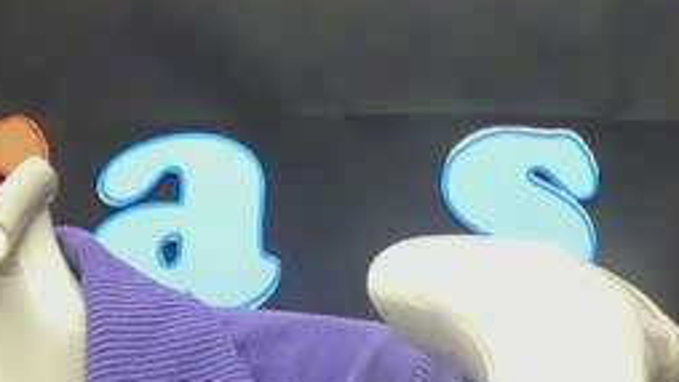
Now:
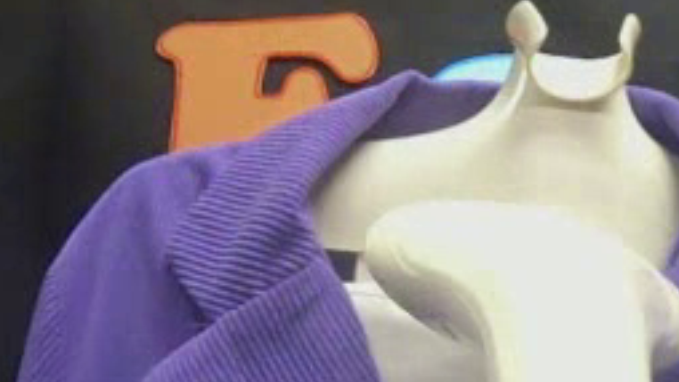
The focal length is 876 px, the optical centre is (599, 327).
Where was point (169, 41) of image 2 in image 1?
out of view
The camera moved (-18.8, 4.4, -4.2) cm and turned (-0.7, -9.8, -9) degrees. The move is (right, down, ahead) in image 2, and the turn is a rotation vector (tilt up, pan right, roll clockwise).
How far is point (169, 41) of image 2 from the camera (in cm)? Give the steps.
Same point in image 1: out of view, so can't triangulate
Estimated depth ≈ 95.8 cm
